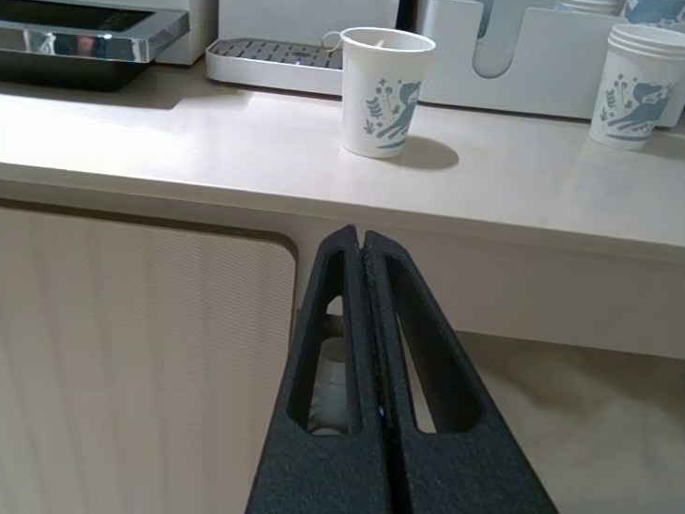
pixel <89, 147> depth estimate: 0.473 m
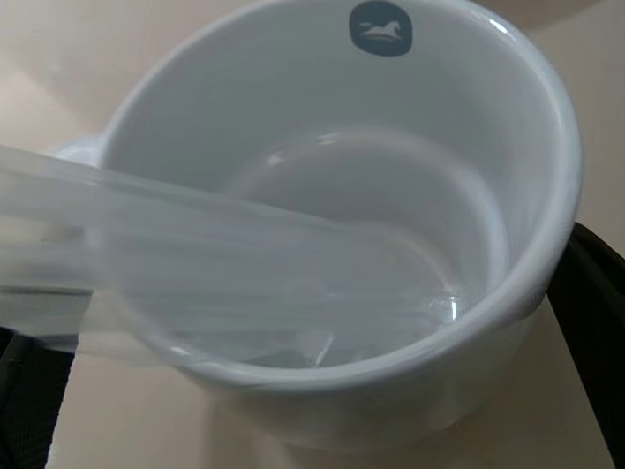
pixel <378, 19> depth estimate: 0.109 m
